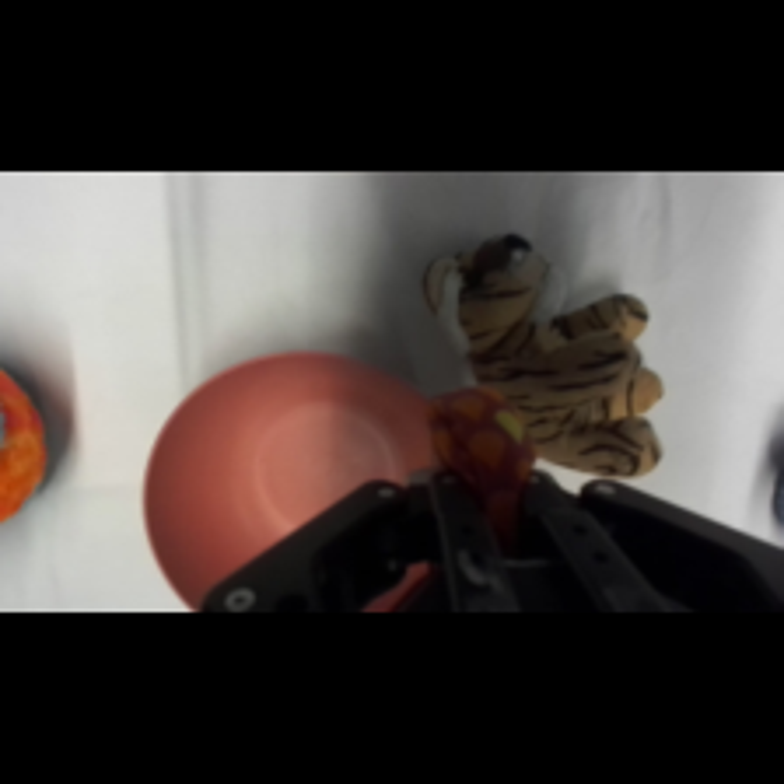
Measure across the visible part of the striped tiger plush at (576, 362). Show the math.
True size ≈ 12.7 cm
Opposite edges: (483, 247), (657, 462)
Apparent size = √((657 - 483)² + (462 - 247)²) = 277 px
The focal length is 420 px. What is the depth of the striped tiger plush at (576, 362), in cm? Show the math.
Distance = focal length · true size / apparent size = 420 · 12.7 / 277 = 19.3 cm
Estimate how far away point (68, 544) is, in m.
0.297
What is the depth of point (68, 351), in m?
0.264
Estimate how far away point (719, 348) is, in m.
0.253
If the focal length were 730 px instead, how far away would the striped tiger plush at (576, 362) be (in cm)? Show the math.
Distance = focal length · true size / apparent size = 730 · 12.7 / 277 = 33.5 cm
